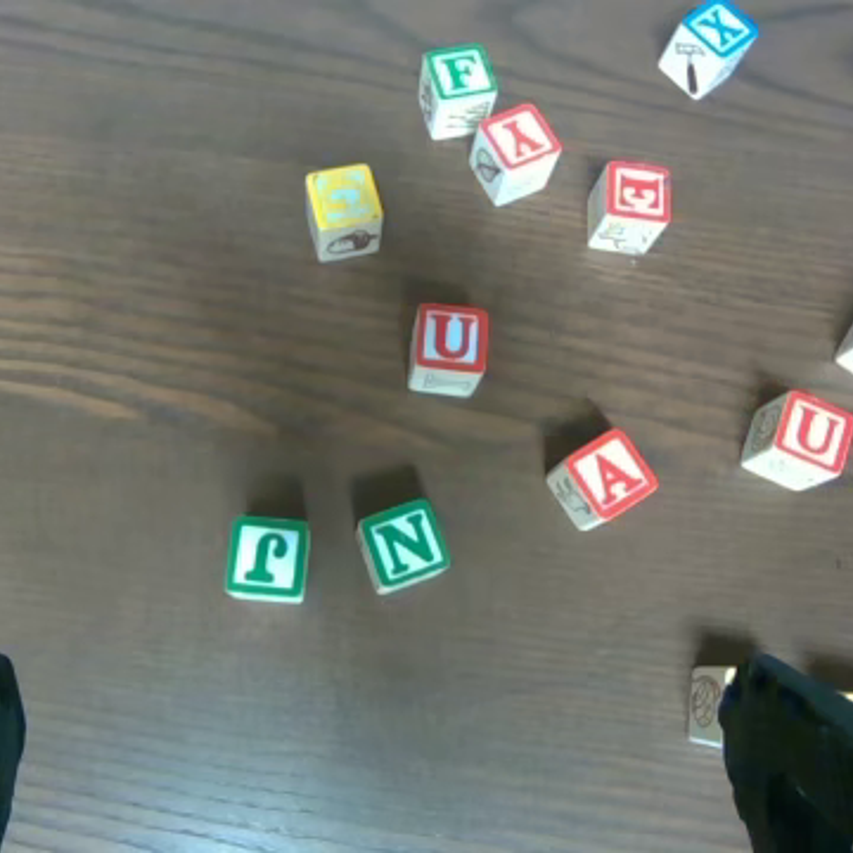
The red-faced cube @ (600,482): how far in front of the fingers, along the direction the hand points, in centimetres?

20.4 cm along the approach axis.

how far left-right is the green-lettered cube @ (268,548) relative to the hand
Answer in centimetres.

Best guess: 3.8 cm to the left.

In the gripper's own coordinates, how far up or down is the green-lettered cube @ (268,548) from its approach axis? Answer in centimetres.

It's 10.3 cm down.

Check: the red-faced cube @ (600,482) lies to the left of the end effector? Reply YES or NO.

NO

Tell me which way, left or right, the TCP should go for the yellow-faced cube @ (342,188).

Left.

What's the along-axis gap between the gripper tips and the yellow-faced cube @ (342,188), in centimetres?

It's 29.1 cm.

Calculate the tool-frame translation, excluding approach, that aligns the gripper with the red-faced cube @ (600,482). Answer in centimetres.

Move 9.7 cm to the right and 8.7 cm down.

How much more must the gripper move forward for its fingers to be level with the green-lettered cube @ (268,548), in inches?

Roughly 7.1 in.

